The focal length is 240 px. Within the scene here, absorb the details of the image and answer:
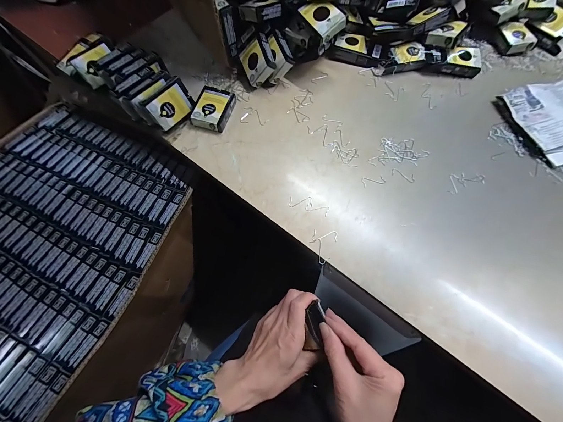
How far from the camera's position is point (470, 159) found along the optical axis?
38.2 centimetres

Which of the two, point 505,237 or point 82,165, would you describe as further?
point 82,165

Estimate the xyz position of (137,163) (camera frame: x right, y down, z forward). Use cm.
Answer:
(-26.9, -8.8, 44.3)

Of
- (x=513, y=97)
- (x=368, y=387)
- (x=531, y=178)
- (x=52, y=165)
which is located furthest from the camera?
(x=52, y=165)

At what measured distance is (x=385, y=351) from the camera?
319mm

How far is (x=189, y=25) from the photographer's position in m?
0.479

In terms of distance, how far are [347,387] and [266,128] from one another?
1.213 ft

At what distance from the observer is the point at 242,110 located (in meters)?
0.420

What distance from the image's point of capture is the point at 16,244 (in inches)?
15.73

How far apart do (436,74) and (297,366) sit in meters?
0.543

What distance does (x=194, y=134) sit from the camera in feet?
1.310

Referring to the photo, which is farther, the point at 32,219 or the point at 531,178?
the point at 32,219

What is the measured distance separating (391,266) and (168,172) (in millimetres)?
402

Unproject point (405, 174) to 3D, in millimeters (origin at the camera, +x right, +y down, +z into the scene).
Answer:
(193, -57, 371)

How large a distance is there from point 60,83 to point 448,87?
95.4 centimetres

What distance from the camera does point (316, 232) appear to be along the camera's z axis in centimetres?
33.8

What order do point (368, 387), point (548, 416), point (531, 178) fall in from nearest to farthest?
point (368, 387)
point (548, 416)
point (531, 178)

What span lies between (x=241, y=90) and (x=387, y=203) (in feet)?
1.052

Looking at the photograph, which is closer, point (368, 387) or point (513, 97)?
point (368, 387)

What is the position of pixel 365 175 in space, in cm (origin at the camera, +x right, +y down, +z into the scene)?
(13.1, -5.6, 37.0)

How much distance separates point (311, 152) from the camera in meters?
0.386

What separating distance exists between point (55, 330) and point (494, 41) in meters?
0.910

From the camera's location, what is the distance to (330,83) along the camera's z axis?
0.439m
